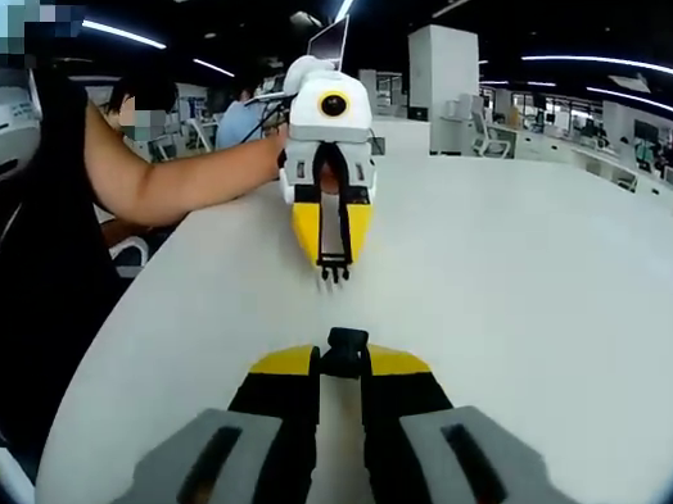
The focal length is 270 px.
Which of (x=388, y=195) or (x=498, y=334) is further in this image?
(x=388, y=195)

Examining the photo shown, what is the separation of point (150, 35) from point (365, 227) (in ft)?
17.49

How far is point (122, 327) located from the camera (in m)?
0.15

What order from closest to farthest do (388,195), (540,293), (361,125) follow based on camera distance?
(540,293)
(361,125)
(388,195)

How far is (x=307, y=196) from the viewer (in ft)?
0.72

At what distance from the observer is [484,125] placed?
271.1 centimetres

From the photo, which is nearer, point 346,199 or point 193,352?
point 193,352

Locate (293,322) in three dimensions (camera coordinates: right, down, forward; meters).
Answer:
(-0.027, 0.045, 0.166)

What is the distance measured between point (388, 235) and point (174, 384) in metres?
0.22

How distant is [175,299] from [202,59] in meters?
6.61

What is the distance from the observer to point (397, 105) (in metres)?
4.96

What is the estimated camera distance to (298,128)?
22.2 cm

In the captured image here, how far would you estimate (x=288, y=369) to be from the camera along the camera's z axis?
0.307 ft

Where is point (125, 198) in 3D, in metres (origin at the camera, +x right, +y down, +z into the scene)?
(-0.311, -0.072, 0.303)

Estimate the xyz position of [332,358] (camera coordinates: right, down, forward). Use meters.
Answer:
(-0.002, 0.050, 0.120)

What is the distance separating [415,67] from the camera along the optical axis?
417.7 centimetres

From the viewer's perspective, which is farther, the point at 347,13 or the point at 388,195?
the point at 347,13

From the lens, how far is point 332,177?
27.0 cm

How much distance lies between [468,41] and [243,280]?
216.86 inches

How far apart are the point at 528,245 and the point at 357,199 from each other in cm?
18.6

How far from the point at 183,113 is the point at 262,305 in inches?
254.39

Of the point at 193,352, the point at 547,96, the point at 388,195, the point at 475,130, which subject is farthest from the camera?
the point at 547,96

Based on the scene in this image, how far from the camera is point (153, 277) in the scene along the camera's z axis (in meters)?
0.21
